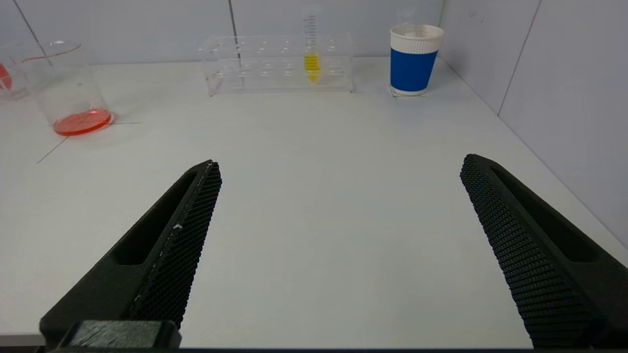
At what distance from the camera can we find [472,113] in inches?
17.95

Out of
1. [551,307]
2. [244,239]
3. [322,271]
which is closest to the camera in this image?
[551,307]

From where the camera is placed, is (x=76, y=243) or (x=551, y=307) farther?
(x=76, y=243)

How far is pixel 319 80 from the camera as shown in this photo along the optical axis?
0.524 meters

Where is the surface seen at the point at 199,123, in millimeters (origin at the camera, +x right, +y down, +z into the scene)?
(-164, -81, 449)

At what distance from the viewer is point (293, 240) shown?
0.916 ft

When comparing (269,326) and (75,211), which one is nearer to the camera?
(269,326)

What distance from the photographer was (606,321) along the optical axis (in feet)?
0.201

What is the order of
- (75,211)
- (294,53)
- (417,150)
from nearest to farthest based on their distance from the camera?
(75,211), (417,150), (294,53)

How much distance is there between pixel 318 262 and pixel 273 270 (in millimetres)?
37

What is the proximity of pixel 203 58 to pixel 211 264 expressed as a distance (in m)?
0.364

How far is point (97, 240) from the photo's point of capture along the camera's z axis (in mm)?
283

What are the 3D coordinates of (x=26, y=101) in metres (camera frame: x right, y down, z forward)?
(-0.476, -0.130, 0.520)

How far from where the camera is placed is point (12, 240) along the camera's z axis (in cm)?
28.5

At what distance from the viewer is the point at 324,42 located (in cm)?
62.9

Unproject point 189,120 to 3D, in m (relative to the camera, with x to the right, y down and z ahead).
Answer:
(-0.183, -0.087, 0.458)

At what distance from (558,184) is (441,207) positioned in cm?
13.6

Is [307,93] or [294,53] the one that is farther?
[294,53]

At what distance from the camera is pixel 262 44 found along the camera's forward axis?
2.106ft

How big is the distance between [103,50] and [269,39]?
34.4 centimetres

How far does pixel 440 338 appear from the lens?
0.210m

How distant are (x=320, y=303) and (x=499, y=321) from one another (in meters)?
0.124

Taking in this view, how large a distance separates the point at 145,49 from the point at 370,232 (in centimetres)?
62.3
